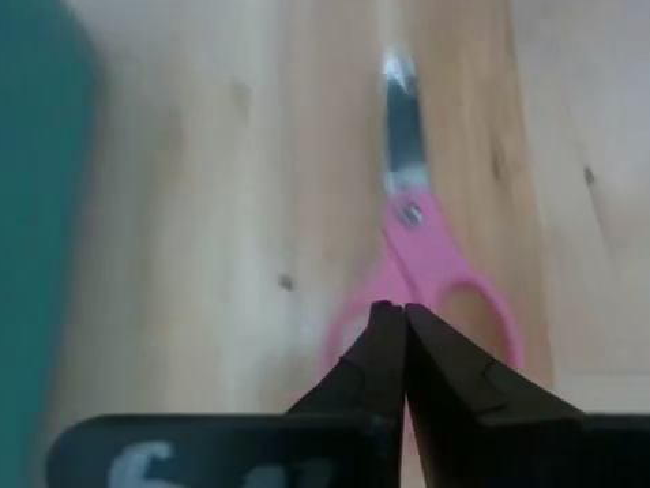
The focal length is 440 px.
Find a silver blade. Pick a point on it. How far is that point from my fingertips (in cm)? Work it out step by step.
Where the fingertips would meet: pixel (409, 324), depth ~ 11.0 cm
Silver blade: pixel (406, 173), depth ~ 13.3 cm
Forward = object depth - fingertip depth = 13.3 - 11.0 = 2.3 cm
Right of the fingertips ~ 0.1 cm
Down from the fingertips ~ -4.1 cm
Total distance = sqrt(forward**2 + right**2 + down**2) = sqrt(2.3**2 + 0.1**2 + (-4.1)**2) = 4.7 cm
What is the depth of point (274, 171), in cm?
13.9
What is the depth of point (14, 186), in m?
0.128
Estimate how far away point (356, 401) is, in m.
0.061
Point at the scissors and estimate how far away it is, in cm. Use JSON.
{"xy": [421, 267], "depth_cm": 12.8}
